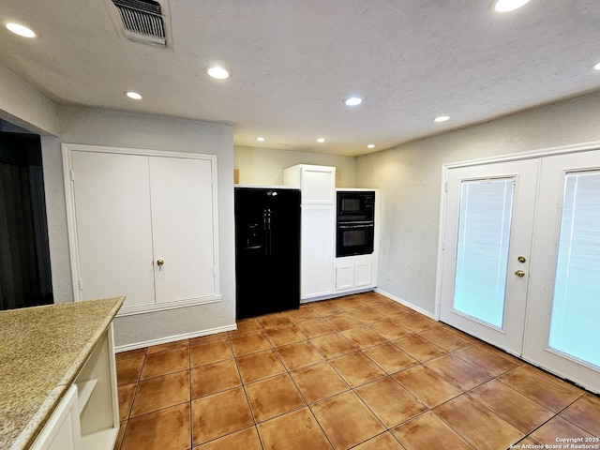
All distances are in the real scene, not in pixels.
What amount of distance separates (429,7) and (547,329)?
288 cm

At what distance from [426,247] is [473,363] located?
4.93ft

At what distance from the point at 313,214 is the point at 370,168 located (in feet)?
5.20

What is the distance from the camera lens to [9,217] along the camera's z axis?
3170 millimetres

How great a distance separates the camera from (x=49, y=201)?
2.35 meters

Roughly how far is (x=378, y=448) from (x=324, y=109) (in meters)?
2.72

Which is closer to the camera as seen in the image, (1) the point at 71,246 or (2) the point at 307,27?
(2) the point at 307,27

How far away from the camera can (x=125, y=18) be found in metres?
1.24

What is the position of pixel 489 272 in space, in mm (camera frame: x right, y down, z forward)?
(2134, 532, 2773)

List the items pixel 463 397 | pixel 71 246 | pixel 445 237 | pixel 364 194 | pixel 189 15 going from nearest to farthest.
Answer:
pixel 189 15
pixel 463 397
pixel 71 246
pixel 445 237
pixel 364 194

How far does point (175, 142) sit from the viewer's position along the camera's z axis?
2.71 metres

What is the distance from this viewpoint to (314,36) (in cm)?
135

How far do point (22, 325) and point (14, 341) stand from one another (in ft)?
0.63

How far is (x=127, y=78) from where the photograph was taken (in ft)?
6.00

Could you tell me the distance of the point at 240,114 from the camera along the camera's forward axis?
2.56 m

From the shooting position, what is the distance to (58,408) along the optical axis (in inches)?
35.9

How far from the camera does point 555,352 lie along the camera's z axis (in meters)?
2.27

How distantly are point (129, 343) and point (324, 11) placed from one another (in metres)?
3.38

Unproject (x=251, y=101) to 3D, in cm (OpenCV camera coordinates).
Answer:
(-44, -112, 224)

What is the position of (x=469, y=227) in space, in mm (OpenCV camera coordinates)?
(2027, 28, 2955)

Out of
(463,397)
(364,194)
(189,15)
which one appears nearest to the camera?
(189,15)

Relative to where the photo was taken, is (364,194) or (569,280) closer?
(569,280)

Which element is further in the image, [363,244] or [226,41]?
[363,244]
